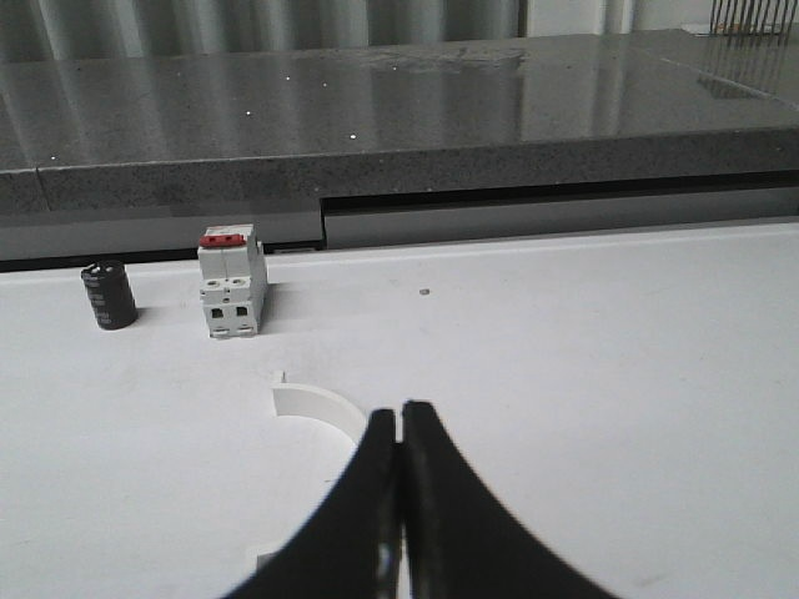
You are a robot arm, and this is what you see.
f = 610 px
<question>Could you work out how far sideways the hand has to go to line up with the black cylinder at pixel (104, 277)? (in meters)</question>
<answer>Left: 0.222 m</answer>
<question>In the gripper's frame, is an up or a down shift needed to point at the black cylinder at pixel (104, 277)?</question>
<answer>Down</answer>
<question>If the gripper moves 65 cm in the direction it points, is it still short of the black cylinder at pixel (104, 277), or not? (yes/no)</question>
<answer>No</answer>
